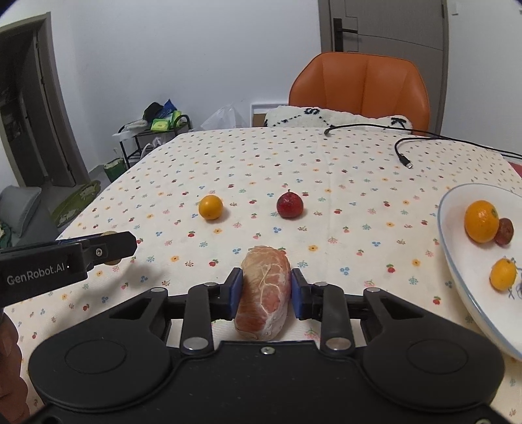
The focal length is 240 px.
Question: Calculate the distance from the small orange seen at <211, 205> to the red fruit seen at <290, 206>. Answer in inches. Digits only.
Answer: 3.0

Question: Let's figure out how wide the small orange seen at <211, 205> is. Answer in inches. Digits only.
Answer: 1.0

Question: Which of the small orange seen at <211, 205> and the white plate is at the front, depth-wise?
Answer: white plate

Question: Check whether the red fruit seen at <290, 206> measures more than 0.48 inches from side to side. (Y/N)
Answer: Y.

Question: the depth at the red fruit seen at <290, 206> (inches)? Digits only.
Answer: 8.8

